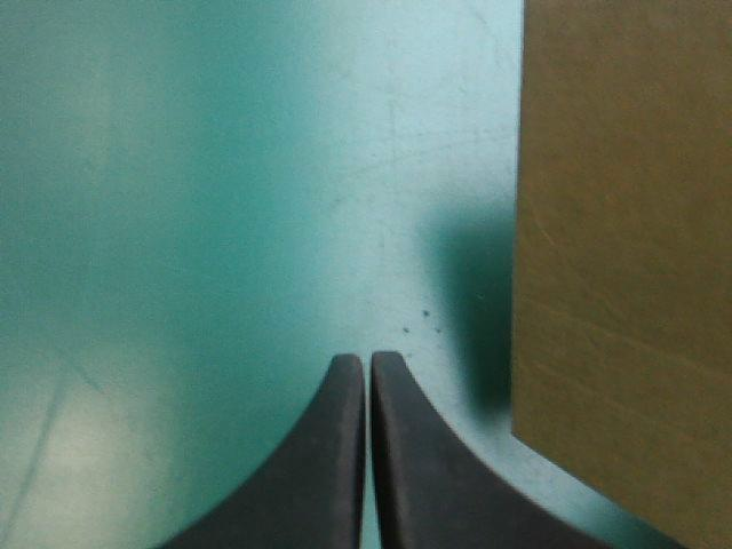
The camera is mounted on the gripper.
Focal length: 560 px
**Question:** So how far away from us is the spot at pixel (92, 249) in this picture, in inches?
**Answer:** 11.6 inches

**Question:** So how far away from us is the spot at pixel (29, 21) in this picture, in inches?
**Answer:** 12.9 inches

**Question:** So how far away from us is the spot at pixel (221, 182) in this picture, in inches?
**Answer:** 12.2 inches

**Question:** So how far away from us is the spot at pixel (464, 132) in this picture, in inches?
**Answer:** 12.7 inches

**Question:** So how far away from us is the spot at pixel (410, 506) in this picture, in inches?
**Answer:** 2.6 inches

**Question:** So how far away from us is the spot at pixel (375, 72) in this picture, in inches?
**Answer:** 13.0 inches

